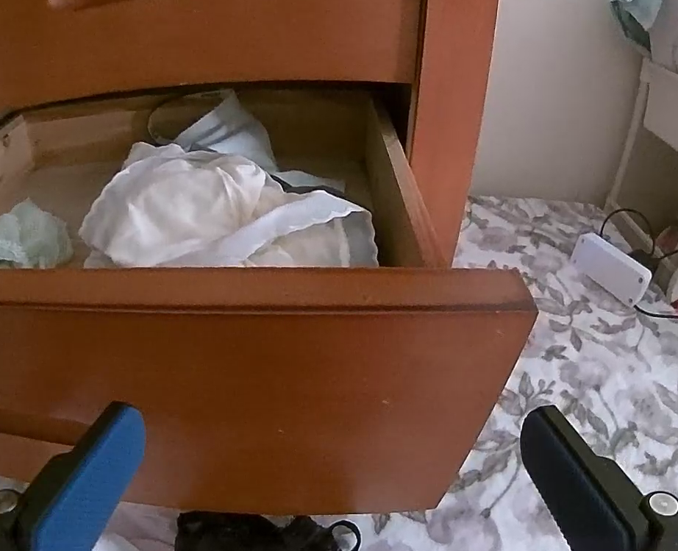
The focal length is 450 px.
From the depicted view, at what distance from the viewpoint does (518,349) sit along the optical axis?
0.127 metres

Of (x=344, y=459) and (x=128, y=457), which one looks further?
(x=344, y=459)

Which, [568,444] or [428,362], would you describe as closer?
[568,444]

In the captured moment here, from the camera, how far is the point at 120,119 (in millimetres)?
367

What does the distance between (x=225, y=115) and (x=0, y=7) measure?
0.676 feet

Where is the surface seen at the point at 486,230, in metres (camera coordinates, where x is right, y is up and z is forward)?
(0.211, 0.064, 0.620)

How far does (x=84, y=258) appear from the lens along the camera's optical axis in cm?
27.4

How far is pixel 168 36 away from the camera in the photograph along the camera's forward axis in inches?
9.36

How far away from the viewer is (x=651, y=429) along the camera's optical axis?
363 mm

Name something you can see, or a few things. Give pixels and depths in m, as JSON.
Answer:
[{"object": "floral sheet", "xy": [495, 521], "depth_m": 0.307}]

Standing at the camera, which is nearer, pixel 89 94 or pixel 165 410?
pixel 165 410

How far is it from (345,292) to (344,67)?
0.195 metres

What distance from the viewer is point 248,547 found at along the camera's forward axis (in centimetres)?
23.3

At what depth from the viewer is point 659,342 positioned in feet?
1.496

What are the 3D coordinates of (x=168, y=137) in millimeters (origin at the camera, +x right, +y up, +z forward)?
(-150, 121, 366)

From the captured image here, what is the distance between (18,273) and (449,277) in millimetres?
133

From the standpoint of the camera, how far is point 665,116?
544mm

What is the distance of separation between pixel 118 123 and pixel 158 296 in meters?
0.332
